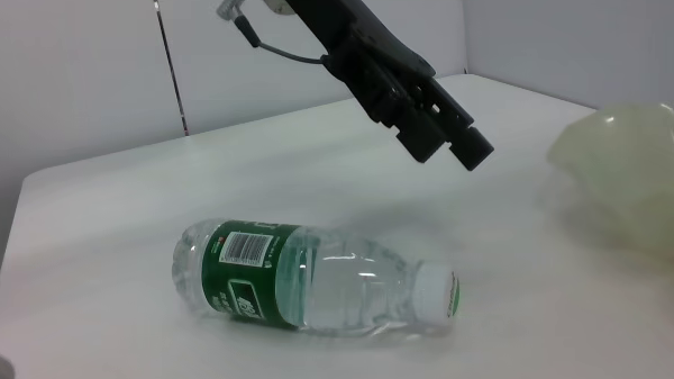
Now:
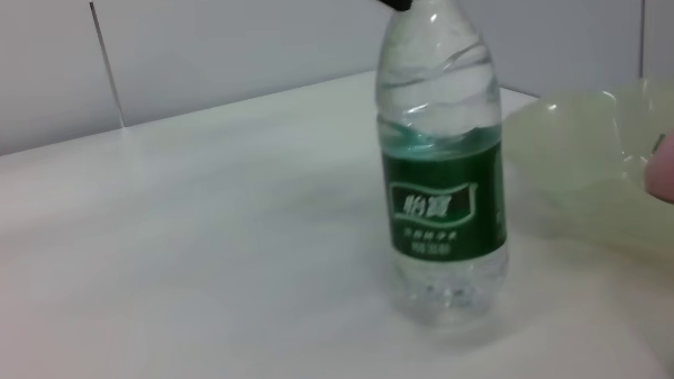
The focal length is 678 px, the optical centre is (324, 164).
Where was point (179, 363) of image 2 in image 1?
[250, 359]
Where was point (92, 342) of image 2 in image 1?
[169, 337]
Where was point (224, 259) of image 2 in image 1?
hidden
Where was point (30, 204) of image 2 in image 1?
[105, 207]
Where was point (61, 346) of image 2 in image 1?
[140, 341]
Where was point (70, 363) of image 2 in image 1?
[149, 356]
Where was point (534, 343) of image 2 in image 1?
[592, 350]
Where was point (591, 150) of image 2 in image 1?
[650, 162]
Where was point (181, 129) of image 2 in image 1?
[242, 138]
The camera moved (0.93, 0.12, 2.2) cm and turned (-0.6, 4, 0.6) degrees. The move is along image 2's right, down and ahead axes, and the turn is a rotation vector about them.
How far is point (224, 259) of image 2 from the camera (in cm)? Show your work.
In image 1: hidden, so can't triangulate
Depth by eye ≈ 48.0 cm
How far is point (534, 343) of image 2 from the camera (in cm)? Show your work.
In image 1: (592, 350)
Lens distortion: small
With the camera's turn undone = (592, 350) rotated by (0.6, -4, -0.6) degrees = (540, 335)
Disparity in y = 335 - 343 = -8 px, too small to triangulate
Depth by eye ≈ 35.0 cm
